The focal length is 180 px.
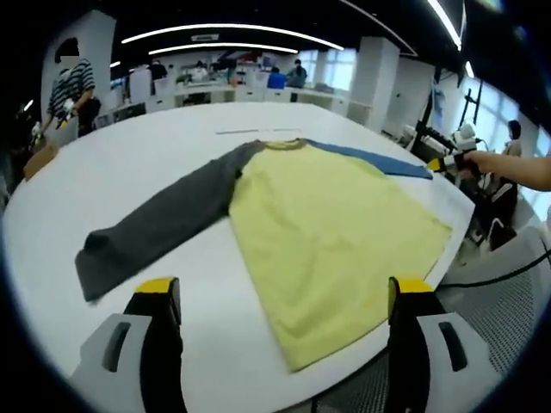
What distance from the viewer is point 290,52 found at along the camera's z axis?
4754 millimetres

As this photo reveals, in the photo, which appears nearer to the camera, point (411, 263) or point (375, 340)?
point (375, 340)

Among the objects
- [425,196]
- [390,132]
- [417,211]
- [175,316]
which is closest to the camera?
[175,316]

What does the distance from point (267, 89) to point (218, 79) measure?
3.780m

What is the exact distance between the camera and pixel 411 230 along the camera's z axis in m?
0.248

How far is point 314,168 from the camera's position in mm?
360

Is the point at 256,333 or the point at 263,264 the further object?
the point at 263,264

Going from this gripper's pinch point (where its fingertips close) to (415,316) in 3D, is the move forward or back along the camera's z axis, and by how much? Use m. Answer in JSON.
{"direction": "back", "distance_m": 0.069}

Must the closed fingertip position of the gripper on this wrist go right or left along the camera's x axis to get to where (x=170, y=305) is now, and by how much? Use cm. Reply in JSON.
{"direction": "left", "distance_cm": 4.9}

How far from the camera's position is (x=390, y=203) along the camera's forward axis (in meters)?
0.299

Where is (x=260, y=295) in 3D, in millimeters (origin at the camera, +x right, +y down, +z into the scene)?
(-21, 87, 155)

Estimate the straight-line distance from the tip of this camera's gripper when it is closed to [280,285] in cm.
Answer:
5.2

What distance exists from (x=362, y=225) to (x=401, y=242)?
0.070 m

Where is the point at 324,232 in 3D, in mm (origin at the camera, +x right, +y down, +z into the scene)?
(53, 38, 228)

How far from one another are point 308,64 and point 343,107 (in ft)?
11.653

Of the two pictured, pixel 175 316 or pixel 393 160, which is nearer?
pixel 175 316

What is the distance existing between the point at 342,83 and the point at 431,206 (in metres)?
5.185

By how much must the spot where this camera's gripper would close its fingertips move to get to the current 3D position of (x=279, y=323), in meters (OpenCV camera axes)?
(0.000, 0.056, 0.012)

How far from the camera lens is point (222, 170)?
306 mm

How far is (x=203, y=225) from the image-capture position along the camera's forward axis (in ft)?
0.699

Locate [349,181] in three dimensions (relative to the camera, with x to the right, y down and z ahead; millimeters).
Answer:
(128, -40, 335)

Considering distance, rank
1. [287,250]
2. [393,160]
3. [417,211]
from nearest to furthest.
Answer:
[287,250] → [417,211] → [393,160]

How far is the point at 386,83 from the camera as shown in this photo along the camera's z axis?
3123mm

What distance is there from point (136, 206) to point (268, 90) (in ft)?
7.992

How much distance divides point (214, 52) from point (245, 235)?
21.200 feet

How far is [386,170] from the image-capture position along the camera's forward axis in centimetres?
41.1

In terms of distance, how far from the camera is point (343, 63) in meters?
3.771
